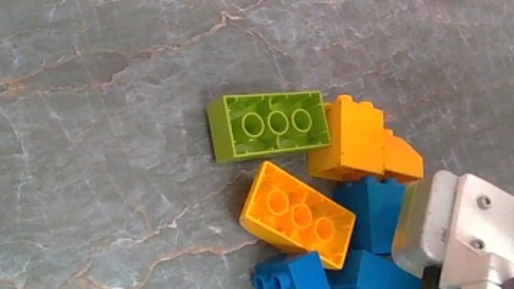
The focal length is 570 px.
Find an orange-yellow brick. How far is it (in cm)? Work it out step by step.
Location: (284, 213)
Edges: (283, 250), (314, 192)
Apparent size = sqrt((314 - 283)^2 + (250 - 192)^2) = 66 px
Physical size ≈ 3.5 cm
Distance from the camera = focal length * physical size / apparent size = 570 * 3.5 / 66 = 30.2 cm
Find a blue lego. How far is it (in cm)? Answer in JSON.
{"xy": [370, 283], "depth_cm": 29.4}
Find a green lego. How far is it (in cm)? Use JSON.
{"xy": [262, 125], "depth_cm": 29.3}
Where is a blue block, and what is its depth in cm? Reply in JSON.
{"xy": [294, 288], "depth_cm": 27.0}
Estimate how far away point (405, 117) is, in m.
0.387
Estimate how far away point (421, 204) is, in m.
0.235
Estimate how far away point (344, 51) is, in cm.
37.2
